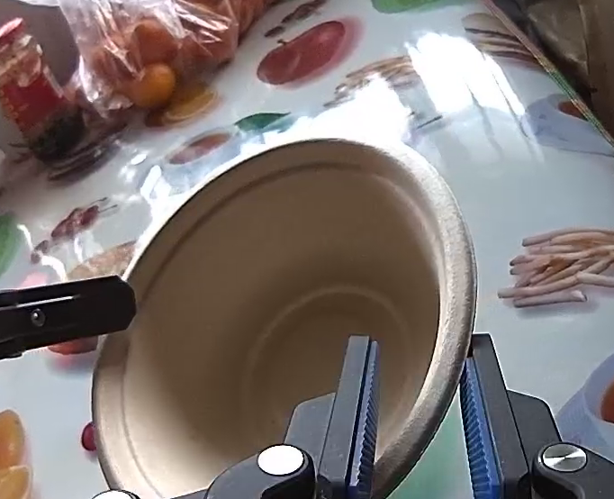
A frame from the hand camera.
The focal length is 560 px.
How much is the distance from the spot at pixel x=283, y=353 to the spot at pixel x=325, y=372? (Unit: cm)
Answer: 1.8 centimetres
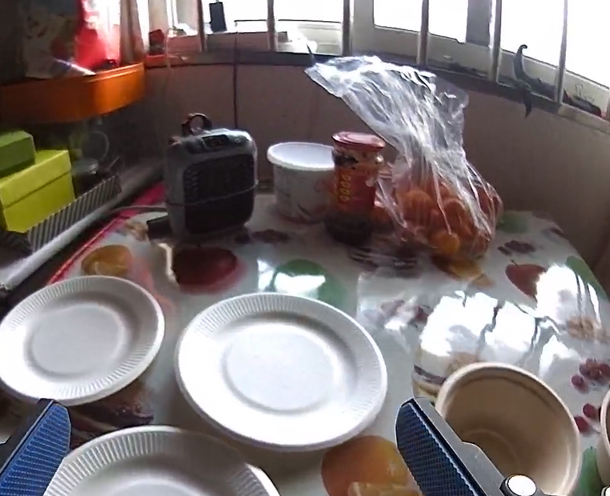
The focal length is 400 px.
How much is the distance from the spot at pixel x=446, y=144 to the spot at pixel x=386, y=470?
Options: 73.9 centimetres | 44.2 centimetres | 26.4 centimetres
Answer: 44.2 centimetres
